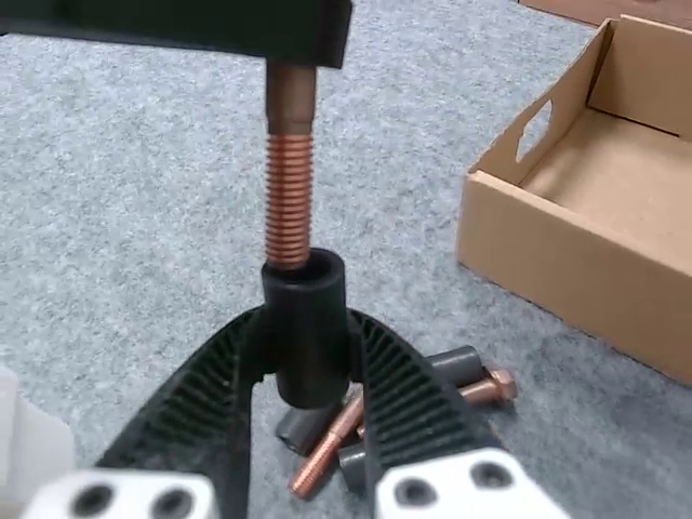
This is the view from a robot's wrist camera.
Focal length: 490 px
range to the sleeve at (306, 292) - 11.0 centimetres
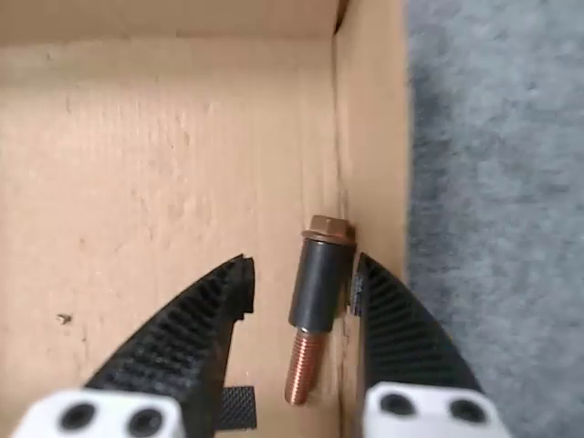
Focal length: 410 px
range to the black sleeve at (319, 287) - 16.3 centimetres
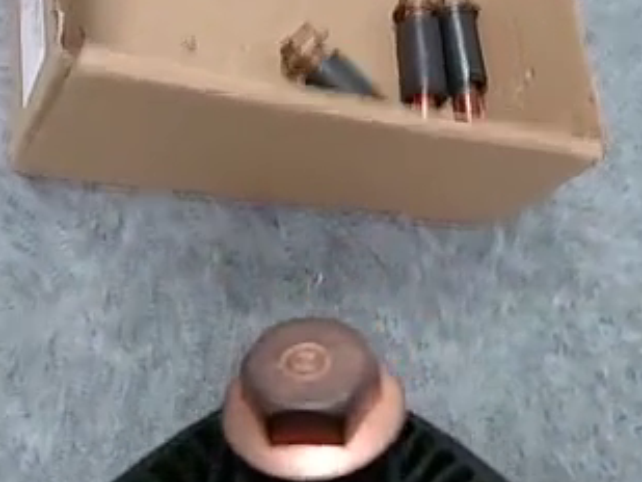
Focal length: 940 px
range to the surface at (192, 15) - 34.7 centimetres
